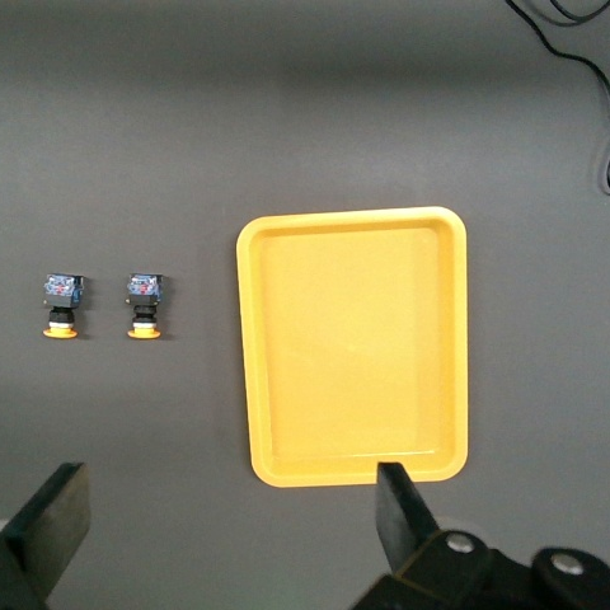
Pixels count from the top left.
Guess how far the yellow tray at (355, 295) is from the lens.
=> 0.602m
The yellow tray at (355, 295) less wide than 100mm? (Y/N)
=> N
